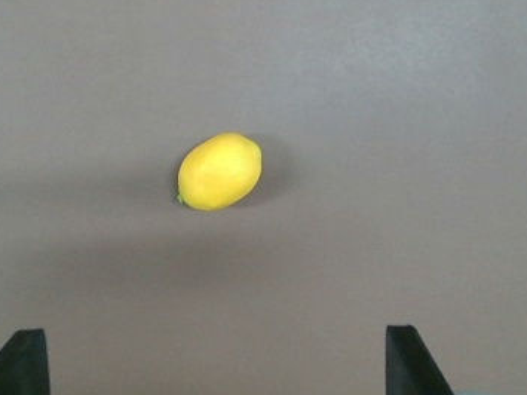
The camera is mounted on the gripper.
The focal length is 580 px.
**Is 22 cm more than the distance from the fingertips to the lemon at (x=220, y=171)?**
nope

